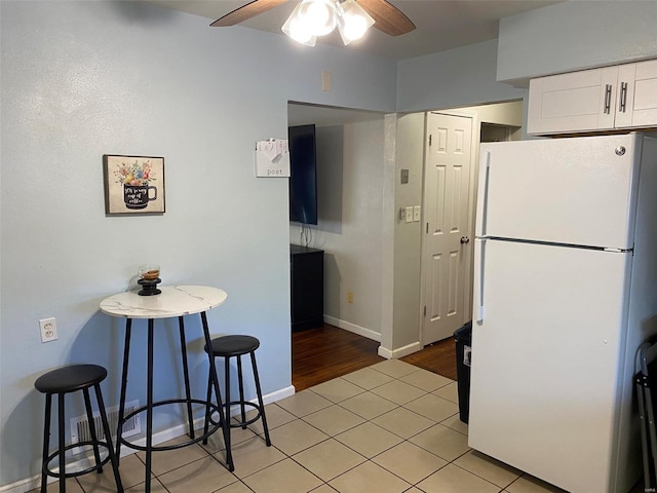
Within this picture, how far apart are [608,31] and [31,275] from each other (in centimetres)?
297

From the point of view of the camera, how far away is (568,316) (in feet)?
7.19

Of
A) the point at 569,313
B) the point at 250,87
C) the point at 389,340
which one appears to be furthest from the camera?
the point at 389,340

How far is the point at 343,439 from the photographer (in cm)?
283

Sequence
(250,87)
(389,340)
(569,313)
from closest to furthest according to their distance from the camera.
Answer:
(569,313) < (250,87) < (389,340)

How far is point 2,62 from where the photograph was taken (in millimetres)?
2139

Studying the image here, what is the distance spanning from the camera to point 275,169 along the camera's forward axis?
10.1 ft

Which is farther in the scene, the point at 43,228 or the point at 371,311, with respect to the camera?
the point at 371,311

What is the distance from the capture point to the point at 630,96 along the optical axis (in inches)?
90.0

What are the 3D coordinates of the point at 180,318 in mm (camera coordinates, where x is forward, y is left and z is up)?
(2709, 828, -404)

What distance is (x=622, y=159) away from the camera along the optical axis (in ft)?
6.50

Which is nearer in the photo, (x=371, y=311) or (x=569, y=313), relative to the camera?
(x=569, y=313)

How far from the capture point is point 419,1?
2.47m

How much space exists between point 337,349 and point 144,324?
2.03 meters

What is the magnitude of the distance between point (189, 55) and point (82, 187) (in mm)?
925

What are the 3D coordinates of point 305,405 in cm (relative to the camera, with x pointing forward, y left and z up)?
(326, 16, -107)

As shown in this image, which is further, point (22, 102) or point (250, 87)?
point (250, 87)

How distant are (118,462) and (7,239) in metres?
1.23

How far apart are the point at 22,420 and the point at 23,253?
81 centimetres

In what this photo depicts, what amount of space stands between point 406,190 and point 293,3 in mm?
1874

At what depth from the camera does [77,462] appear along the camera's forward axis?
2.48 m

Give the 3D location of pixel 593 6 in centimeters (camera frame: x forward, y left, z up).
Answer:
(234, -128, 116)

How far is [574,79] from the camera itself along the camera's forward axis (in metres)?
2.47
